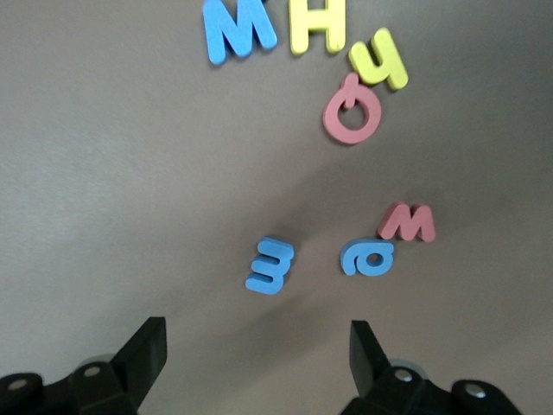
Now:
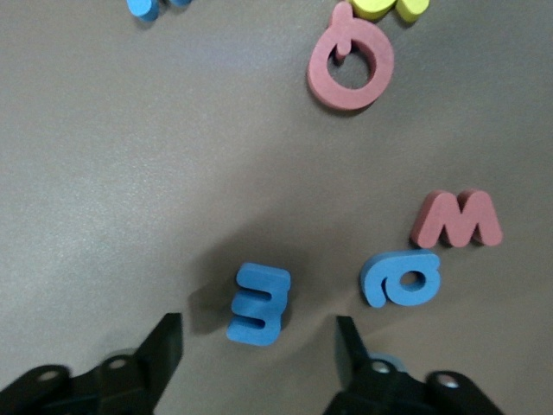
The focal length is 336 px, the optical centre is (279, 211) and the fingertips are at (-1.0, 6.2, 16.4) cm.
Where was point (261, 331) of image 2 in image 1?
[269, 284]
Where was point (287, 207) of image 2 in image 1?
[296, 201]
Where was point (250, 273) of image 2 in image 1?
[267, 245]
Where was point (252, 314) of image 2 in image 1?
[265, 272]
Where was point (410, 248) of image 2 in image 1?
[376, 238]
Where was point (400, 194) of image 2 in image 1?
[374, 201]
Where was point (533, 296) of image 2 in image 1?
[451, 277]
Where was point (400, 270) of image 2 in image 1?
[367, 252]
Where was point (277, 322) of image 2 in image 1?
[281, 279]
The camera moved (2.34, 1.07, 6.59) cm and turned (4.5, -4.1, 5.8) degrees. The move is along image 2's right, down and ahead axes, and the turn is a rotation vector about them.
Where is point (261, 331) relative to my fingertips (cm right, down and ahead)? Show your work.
Match in image 1: (269, 284)
Lens distortion: small
With the camera's turn undone = (269, 284) rotated by (-4.5, 4.1, -5.8) degrees = (302, 312)
Disparity in x = 302 − 261 = 41 px
Pixels from centre = 302 − 279 = 23 px
Depth = (focal length × move right − pixels from centre × move ahead) / disparity = (336 × 2.34 − 23 × 6.59) / 41 = (786.24 − 151.57) / 41 = 634.67 / 41 = 15.5 cm
Right of the camera = (x − centre x) × depth / focal length = (261 − 279) × 15.5 / 336 = -0.8 cm
Down from the camera = (y − centre y) × depth / focal length = (331 − 211) × 15.5 / 336 = 5.5 cm
From the fingertips = (right, down, depth) − fingertips = (-0.8, 5.5, 15.5) − (-1.0, 6.2, 16.4) = (0.2, -0.7, -0.9) cm
Between the fingers? yes
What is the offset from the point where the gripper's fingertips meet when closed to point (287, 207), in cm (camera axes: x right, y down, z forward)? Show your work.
Match in image 1: (296, 201)
Lens distortion: small
With the camera's turn undone = (296, 201) rotated by (-4.5, 4.1, -5.8) degrees = (320, 224)
Disparity in x = 320 − 287 = 33 px
Pixels from centre = 320 − 279 = 41 px
Depth = (focal length × move right − pixels from centre × move ahead) / disparity = (336 × 2.34 − 41 × 6.59) / 33 = (786.24 − 270.19) / 33 = 516.05 / 33 = 15.6 cm
Right of the camera = (x − centre x) × depth / focal length = (287 − 279) × 15.6 / 336 = 0.4 cm
Down from the camera = (y − centre y) × depth / focal length = (207 − 211) × 15.6 / 336 = -0.2 cm
From the fingertips = (right, down, depth) − fingertips = (0.4, -0.2, 15.6) − (-1.0, 6.2, 16.4) = (1.4, -6.4, -0.8) cm
Between the fingers? no
